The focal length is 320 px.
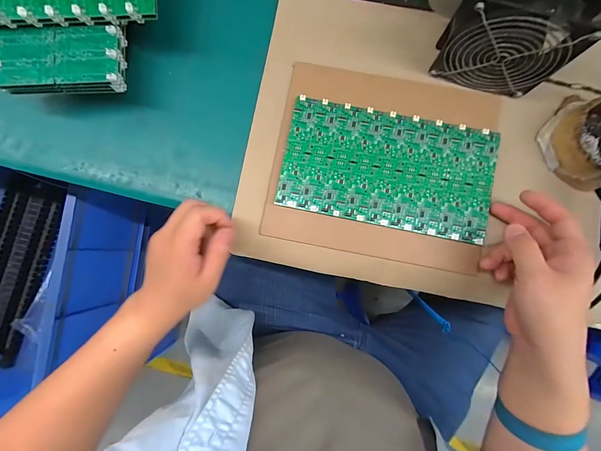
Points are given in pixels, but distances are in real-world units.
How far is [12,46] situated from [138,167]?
17.5 centimetres

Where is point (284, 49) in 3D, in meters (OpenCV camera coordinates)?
(-0.021, -0.226, 0.404)

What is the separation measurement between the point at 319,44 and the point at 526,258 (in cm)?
34.4

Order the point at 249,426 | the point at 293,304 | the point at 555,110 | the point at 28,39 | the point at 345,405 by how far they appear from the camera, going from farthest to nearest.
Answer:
the point at 293,304 → the point at 555,110 → the point at 28,39 → the point at 345,405 → the point at 249,426

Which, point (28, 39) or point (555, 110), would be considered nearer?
point (28, 39)

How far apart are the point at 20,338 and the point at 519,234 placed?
1010 millimetres

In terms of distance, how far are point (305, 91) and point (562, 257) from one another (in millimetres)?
328

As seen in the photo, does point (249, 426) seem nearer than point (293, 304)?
Yes

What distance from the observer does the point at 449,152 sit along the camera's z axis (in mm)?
381

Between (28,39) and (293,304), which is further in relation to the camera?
(293,304)

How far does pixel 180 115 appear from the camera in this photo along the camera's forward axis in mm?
402

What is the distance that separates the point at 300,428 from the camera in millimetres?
265

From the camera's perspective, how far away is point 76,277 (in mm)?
598

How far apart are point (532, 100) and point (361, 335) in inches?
16.65

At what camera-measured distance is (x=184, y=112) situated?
0.403 m

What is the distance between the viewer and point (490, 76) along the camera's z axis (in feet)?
1.207

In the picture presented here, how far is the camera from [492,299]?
1.215 ft

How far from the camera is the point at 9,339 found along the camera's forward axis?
741mm

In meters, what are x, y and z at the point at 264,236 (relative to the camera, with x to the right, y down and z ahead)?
(-0.045, 0.013, 0.387)

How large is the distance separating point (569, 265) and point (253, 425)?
1.031 feet

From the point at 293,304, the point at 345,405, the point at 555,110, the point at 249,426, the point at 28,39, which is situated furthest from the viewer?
the point at 293,304

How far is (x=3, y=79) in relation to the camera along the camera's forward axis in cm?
34.4

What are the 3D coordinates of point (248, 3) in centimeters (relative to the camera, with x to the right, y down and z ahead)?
(-6.8, -29.0, 41.0)
